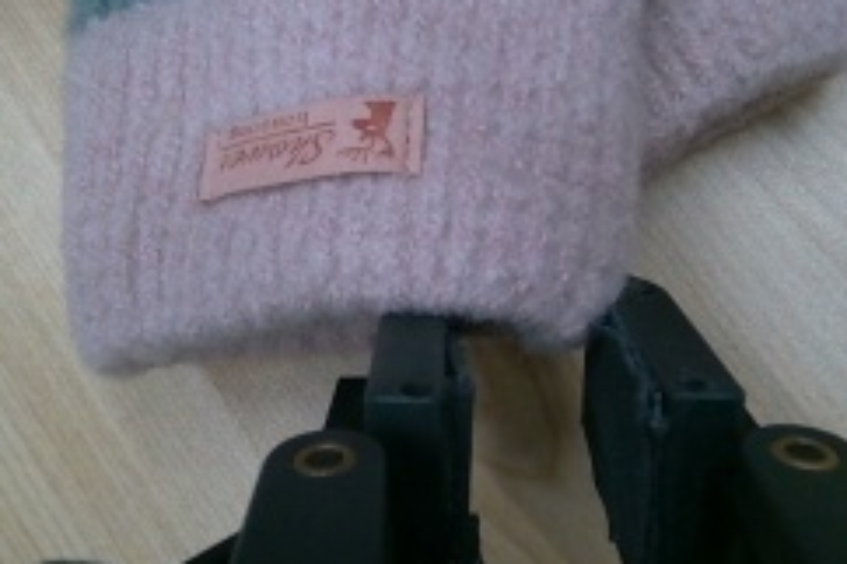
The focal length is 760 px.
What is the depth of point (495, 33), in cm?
10.4
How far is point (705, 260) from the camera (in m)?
0.119
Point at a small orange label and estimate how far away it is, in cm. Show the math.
Location: (351, 134)
Endpoints: (206, 159), (421, 130)
Span in the image = sqrt((421 - 206)^2 + (159 - 130)^2) = 217 px
Physical span: about 3.0 cm
Depth = focal length * physical span / span in the image = 760 * 3.0 / 217 = 10.5 cm
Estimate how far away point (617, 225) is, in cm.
9.0
